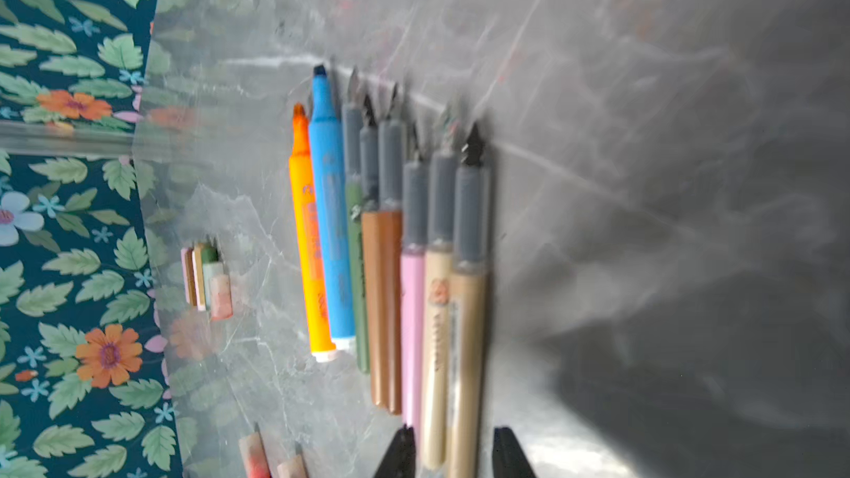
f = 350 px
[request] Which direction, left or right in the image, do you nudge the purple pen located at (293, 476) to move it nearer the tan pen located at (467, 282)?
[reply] Right
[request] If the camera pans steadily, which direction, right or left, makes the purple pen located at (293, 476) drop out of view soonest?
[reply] Right
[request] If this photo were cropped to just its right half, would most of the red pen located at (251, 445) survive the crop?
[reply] No
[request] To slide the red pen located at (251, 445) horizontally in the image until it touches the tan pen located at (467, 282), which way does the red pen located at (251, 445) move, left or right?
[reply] Right
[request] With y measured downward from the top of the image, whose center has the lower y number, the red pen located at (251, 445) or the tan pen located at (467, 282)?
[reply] The tan pen
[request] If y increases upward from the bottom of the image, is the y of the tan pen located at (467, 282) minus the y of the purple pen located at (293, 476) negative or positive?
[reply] Positive
